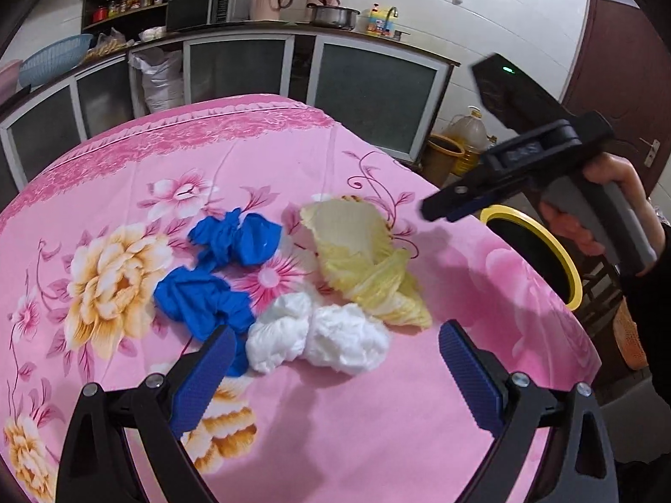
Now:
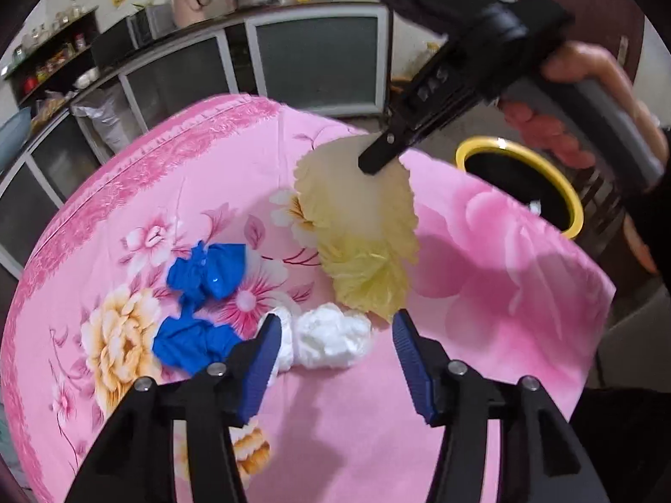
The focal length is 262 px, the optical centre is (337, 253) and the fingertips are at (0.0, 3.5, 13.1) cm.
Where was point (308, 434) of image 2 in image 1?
[302, 428]
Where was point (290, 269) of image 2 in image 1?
[319, 263]
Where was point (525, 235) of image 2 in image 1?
[534, 293]
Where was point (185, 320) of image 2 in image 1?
[202, 274]
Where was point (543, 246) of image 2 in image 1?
[547, 306]
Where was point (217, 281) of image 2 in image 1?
[249, 248]
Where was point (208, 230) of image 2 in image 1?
[246, 202]
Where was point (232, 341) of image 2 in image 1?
[244, 311]
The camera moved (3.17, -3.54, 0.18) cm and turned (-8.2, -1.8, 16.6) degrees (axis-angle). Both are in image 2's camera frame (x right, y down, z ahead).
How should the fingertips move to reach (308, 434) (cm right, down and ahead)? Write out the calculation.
Same point in image 1: (302, 428)
Lens distortion: too large to triangulate
Estimated depth: about 14.6 cm
Right of the camera: about -1.9 cm
Down from the camera: about 12.3 cm
From the fingertips = (right, down, depth) - fingertips = (-1.9, 12.3, 14.6) - (0.0, 3.5, 13.1) = (-1.9, 8.8, 1.5) cm
Between the fingers? no
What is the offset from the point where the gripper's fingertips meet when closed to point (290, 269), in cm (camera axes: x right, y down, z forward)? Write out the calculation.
Same point in image 1: (319, 263)
Lens distortion: small
Corrected for the turn = (319, 263) rotated by (8.2, 1.8, -16.6) degrees = (325, 229)
Shift in y = 229 - 269 = -40 px
Pixels from centre = 229 - 253 = -24 px
Depth = (focal length * move down - pixels from centre * move ahead) / shift = (262 * (-3.54) - (-24) * 0.18) / (-40) = (-927.48 - (-4.32)) / (-40) = -923.16 / (-40) = 23.1 cm
Right of the camera = (x - centre x) * depth / focal length = (290 - 337) * 23.1 / 262 = -4.1 cm
Down from the camera = (y - centre y) * depth / focal length = (269 - 253) * 23.1 / 262 = 1.4 cm
From the fingertips = (right, down, depth) - fingertips = (-4.1, 1.4, 23.1) - (0.0, 3.5, 13.1) = (-4.1, -2.1, 10.0) cm
Between the fingers? no
